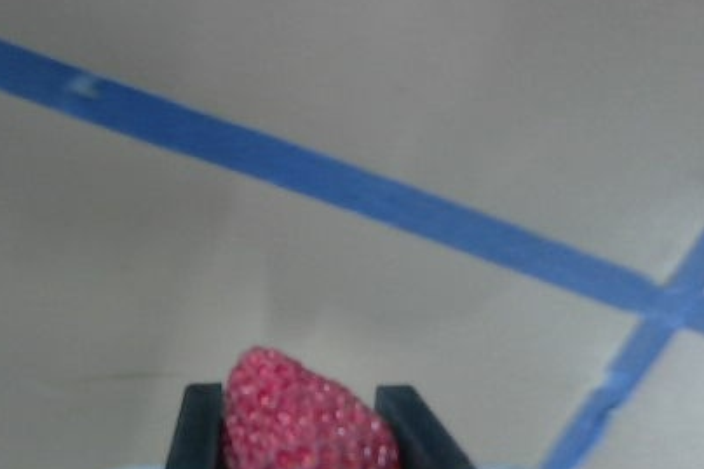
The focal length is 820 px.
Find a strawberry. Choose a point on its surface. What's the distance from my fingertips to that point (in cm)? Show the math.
Where the fingertips would meet: at (304, 436), depth ≈ 15.9 cm
Strawberry: at (311, 459), depth ≈ 12.6 cm
Ahead = object depth - fingertip depth = 12.6 - 15.9 = -3.3 cm
Right of the fingertips ≈ -0.1 cm
Down from the fingertips ≈ -0.5 cm
Distance = sqrt(ahead^2 + right^2 + down^2) = sqrt((-3.3)^2 + (-0.1)^2 + (-0.5)^2) = 3.3 cm
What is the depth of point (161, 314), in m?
0.19
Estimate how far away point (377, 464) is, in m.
0.13
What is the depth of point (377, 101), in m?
0.17
